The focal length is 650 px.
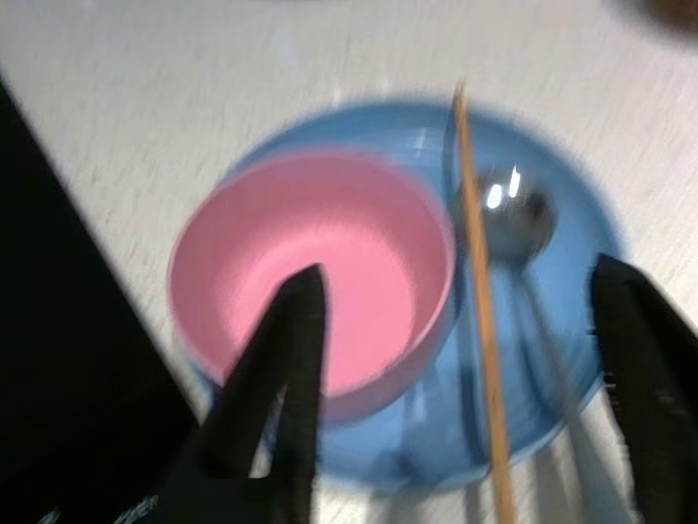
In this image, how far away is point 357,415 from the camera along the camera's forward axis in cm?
26.1

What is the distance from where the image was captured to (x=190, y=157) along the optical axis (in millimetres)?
369

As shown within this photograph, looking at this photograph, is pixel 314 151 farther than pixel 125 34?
No

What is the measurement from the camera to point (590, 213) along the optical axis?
0.299 metres

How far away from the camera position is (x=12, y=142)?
38.0cm

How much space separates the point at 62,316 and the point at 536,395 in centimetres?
22.3

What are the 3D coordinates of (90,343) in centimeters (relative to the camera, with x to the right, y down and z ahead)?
(-11.9, 3.8, 30.9)

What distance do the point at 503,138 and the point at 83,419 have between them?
24.1 centimetres

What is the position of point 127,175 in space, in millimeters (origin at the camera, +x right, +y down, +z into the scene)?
(-118, -46, 364)

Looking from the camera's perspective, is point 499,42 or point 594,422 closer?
point 594,422

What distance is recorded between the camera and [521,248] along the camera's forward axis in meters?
0.306

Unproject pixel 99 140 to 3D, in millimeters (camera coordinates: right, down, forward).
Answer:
(-138, -67, 378)

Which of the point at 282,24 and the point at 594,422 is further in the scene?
the point at 282,24

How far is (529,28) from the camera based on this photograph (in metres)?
0.405

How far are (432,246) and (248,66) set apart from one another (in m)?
0.195

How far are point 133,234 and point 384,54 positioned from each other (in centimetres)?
18.4

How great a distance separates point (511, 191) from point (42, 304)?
0.768ft

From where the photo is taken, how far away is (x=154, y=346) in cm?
30.7

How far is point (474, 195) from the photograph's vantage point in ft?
0.977

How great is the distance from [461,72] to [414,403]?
0.214 m

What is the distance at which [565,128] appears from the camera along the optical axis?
36.1 cm
